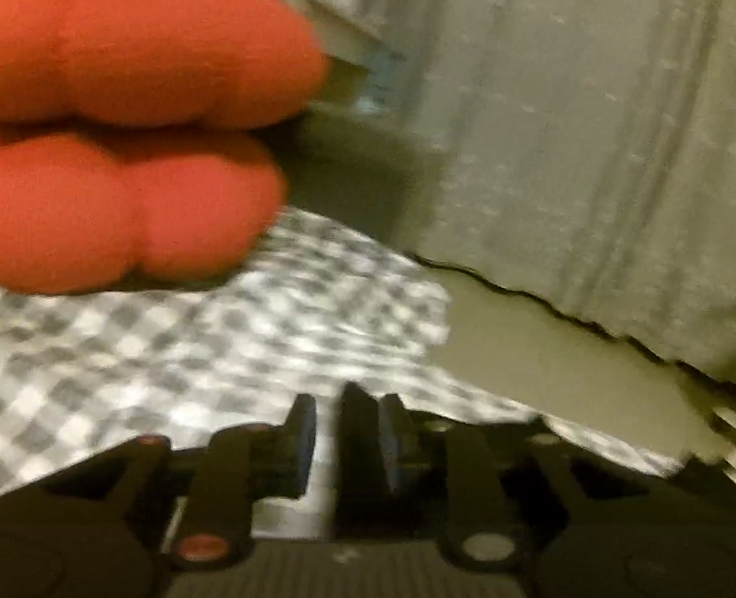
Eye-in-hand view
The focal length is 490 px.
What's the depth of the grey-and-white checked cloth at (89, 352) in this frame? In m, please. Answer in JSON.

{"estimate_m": 0.250}

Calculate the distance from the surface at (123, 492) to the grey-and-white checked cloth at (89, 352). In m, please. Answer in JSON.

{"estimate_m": 0.216}

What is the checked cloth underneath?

The plump red-orange objects

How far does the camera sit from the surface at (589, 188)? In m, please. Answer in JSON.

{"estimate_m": 1.588}

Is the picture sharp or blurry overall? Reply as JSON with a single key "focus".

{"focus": "blurry"}

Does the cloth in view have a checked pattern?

Yes, the cloth has a checked pattern.

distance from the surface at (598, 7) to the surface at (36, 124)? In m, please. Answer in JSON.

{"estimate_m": 1.754}

